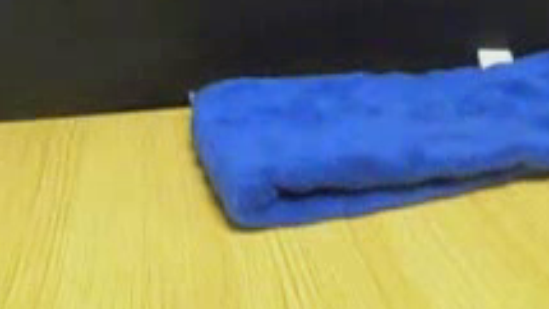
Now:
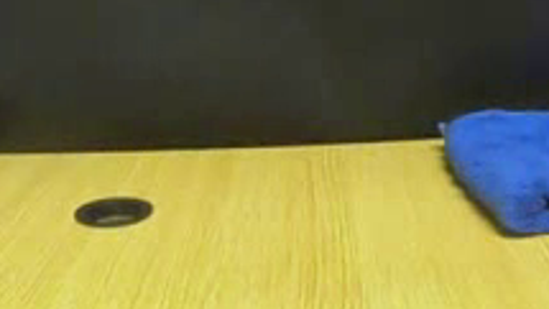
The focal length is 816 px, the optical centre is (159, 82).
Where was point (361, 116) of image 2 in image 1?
[116, 83]
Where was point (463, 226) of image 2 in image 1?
[191, 218]
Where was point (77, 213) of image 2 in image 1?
out of view
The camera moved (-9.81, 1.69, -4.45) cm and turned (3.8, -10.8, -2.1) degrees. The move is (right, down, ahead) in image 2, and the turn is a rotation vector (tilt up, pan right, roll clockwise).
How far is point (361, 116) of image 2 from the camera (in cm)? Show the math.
Same point in image 1: (116, 83)
Lens distortion: too large to triangulate
Depth: about 66.8 cm
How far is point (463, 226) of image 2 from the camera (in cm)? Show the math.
Same point in image 1: (191, 218)
Lens distortion: too large to triangulate
Depth: about 50.8 cm
